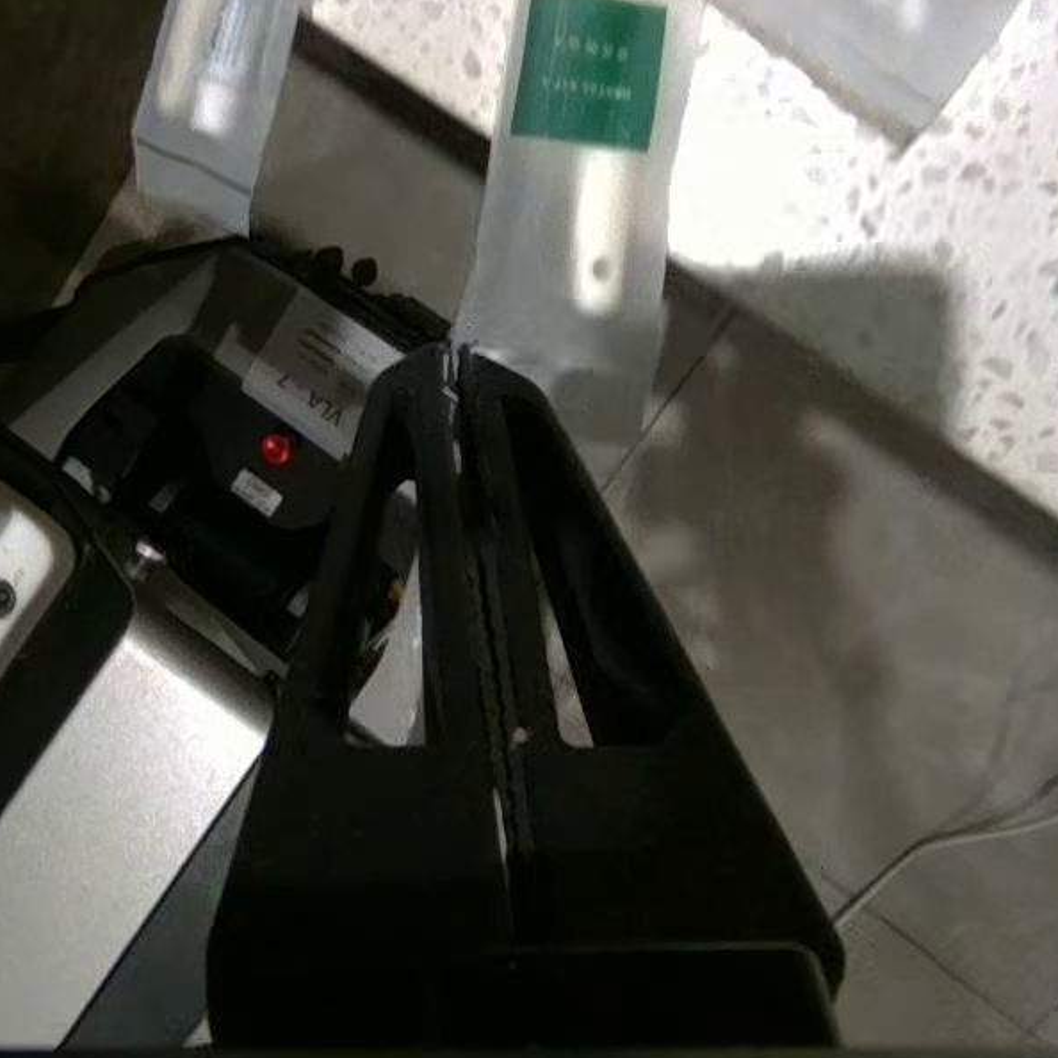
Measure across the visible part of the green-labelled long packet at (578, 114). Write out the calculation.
Real span ≈ 3.6 cm
Opposite edges: (503, 102), (679, 131)
Apparent span = sqrt((679 - 503)^2 + (131 - 102)^2) = 178 px
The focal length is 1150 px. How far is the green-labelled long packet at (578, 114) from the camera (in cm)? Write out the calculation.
Depth = focal length * real span / apparent span = 1150 * 3.6 / 178 = 23.3 cm
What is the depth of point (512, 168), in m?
0.232
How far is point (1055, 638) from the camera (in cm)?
100.7
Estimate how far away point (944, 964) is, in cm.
105.5
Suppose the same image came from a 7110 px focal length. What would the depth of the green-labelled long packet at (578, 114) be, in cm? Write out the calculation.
Depth = focal length * real span / apparent span = 7110 * 3.6 / 178 = 143.8 cm
